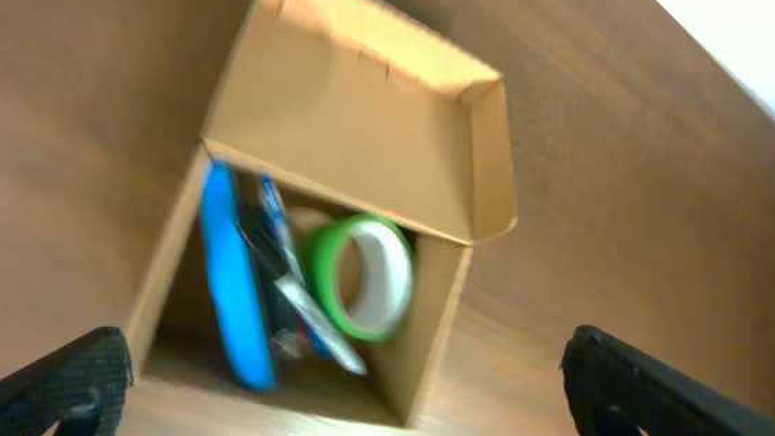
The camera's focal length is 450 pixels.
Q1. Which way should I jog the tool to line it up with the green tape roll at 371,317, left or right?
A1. right

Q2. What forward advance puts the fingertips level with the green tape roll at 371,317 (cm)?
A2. 20.1 cm

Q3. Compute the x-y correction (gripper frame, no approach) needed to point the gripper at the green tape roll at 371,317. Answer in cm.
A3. right by 1.5 cm, down by 17.3 cm

